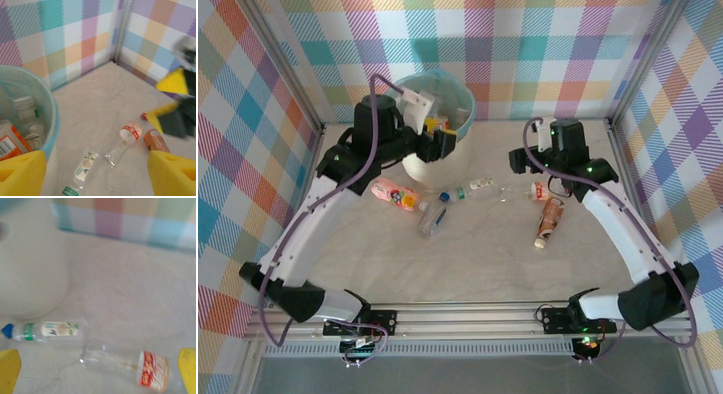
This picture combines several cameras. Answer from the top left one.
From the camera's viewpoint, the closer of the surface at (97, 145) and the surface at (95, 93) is the surface at (97, 145).
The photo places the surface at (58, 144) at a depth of 52.4 cm.
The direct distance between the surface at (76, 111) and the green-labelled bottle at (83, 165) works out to 23.9 cm.
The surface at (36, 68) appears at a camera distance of 58.4 cm.
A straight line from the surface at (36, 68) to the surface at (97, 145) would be 35.1 cm long.
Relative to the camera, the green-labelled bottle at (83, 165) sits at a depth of 42.9 cm.
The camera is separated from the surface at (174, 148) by 56.2 cm.
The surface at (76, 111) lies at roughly 62.6 cm from the camera.
